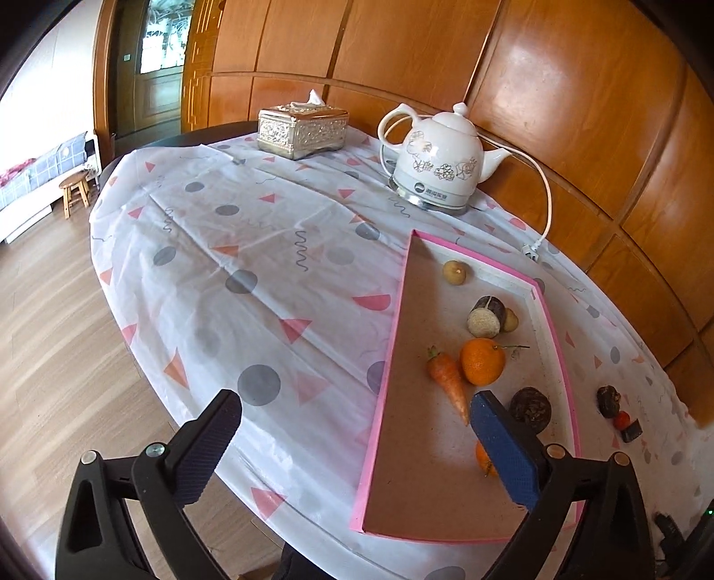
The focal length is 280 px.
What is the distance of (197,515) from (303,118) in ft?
2.96

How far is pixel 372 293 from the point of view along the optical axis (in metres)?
0.26

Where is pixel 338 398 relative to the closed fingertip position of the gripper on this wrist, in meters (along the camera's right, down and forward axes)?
(-0.011, 0.026, 0.055)

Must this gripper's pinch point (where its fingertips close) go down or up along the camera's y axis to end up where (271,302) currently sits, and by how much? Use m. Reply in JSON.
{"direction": "up", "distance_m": 0.042}

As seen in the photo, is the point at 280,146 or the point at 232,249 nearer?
the point at 232,249

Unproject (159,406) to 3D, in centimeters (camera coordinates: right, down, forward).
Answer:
(-54.6, 26.6, 58.8)

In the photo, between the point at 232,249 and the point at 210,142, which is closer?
the point at 232,249

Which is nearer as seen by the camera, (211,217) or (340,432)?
(340,432)

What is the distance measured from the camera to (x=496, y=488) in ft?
0.51

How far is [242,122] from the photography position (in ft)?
2.05

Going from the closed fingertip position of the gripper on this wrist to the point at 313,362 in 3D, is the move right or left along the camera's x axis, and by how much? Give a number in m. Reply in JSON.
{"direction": "left", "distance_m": 0.030}

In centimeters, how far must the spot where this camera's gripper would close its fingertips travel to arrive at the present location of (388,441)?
6.9

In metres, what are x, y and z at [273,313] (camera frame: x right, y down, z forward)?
(-0.067, 0.003, 0.219)

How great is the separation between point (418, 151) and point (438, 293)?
25.7 cm

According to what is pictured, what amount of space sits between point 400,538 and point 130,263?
0.34 meters

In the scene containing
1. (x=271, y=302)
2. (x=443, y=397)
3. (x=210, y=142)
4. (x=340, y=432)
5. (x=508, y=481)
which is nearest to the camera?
(x=508, y=481)

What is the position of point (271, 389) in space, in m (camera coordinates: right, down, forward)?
(-0.057, 0.055, 0.179)

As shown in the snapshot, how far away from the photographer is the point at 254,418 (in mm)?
165

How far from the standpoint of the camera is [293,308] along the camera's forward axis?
0.23m

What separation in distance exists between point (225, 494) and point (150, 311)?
21.72 inches

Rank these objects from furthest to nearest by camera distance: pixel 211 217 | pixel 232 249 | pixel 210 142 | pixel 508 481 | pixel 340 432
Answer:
pixel 210 142, pixel 211 217, pixel 232 249, pixel 340 432, pixel 508 481

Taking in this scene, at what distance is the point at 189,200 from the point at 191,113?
2252 millimetres

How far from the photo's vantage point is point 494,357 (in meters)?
0.20

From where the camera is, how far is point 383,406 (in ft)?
0.51

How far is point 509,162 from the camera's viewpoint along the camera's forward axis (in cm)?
42.5

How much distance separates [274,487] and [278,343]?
0.11m

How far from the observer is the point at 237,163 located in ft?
1.34
